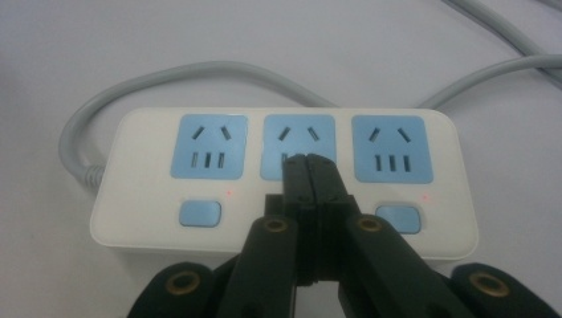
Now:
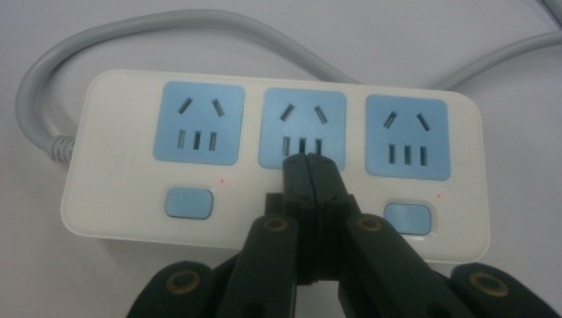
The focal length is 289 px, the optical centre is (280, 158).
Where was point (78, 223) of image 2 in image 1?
[104, 234]
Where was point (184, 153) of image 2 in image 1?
[197, 171]
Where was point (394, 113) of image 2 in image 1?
[377, 129]
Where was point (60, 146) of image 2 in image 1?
[92, 172]
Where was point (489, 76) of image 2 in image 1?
[466, 99]
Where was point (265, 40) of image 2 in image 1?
[266, 82]
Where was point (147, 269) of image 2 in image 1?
hidden
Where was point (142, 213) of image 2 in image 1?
[159, 224]
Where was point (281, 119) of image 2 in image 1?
[279, 139]
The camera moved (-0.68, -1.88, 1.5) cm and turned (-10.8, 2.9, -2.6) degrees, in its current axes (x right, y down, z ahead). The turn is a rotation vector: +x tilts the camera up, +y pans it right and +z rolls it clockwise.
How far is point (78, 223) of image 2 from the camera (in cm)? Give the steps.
Same point in image 1: (104, 234)
Lens distortion: small
Corrected for the turn = (104, 234) rotated by (10.8, -2.9, 2.6) degrees = (87, 171)
Parallax in y = 171 - 223 = -52 px
Pixels from centre = 171 - 158 = 13 px
Depth = (focal length × move down - pixels from centre × move ahead) / parallax = (289 × (-1.88) - 13 × 1.5) / (-52) = (-543.32 - 19.5) / (-52) = -562.82 / (-52) = 10.8 cm
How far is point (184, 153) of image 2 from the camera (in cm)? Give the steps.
Same point in image 1: (197, 171)
Lens distortion: small
Corrected for the turn = (197, 171) rotated by (10.8, -2.9, 2.6) degrees = (181, 112)
Parallax in y = 112 - 153 = -41 px
Pixels from centre = 112 - 158 = -46 px
Depth = (focal length × move down - pixels from centre × move ahead) / parallax = (289 × (-1.88) - (-46) × 1.5) / (-41) = (-543.32 - (-69)) / (-41) = -474.32 / (-41) = 11.6 cm
